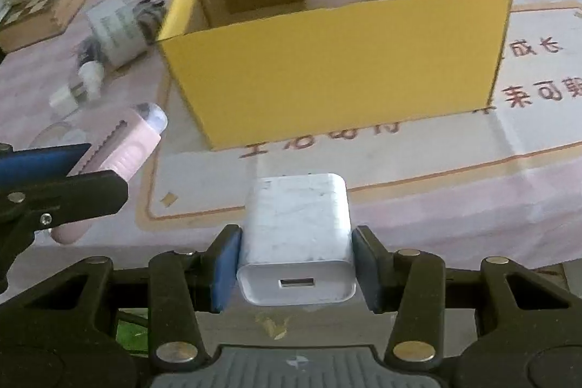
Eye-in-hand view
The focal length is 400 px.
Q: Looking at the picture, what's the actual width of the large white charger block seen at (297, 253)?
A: The large white charger block seen at (297, 253): about 3.7 cm.
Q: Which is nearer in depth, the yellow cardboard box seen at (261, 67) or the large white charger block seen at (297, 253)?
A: Closer: the large white charger block
